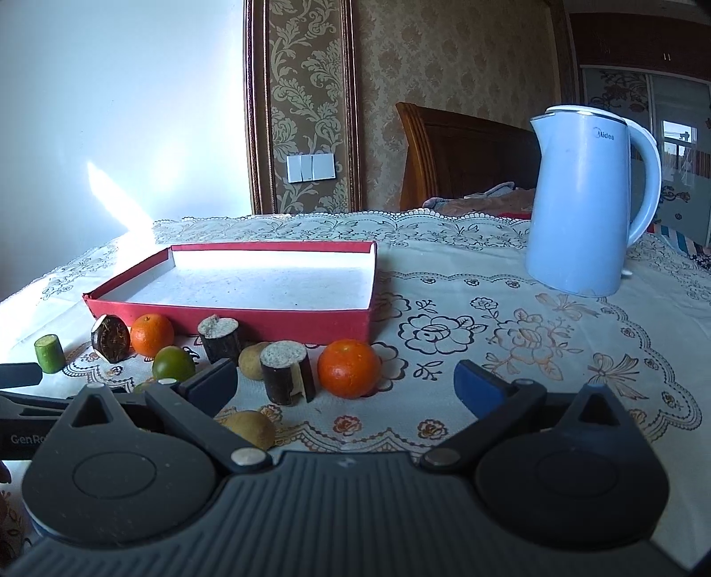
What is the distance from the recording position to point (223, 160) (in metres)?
0.947

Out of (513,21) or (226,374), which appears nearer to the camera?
(226,374)

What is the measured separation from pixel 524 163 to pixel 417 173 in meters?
0.963

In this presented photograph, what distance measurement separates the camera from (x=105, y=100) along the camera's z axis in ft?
2.262

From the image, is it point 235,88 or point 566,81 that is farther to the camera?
point 566,81

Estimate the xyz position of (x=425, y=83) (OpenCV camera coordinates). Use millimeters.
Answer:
(360, -892, 1270)

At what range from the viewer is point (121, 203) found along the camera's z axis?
83.1cm

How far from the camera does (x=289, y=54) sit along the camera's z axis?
882mm

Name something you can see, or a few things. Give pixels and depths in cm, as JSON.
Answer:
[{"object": "light blue kettle", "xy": [585, 200], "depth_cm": 30.8}, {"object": "empty red tray", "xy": [285, 327], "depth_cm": 26.8}, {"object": "wooden chair", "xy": [461, 159], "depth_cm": 135.4}]

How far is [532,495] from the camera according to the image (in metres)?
0.041

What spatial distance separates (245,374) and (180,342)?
9.4cm

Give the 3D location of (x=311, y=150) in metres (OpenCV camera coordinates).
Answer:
(-0.115, -0.438, 1.044)

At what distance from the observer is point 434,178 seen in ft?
4.123

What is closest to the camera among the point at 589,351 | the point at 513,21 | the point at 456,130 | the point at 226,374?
the point at 226,374

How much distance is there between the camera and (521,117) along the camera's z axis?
174.4 cm

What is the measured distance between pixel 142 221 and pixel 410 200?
100.7 cm

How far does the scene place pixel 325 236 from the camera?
0.588 meters

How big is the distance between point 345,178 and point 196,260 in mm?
794
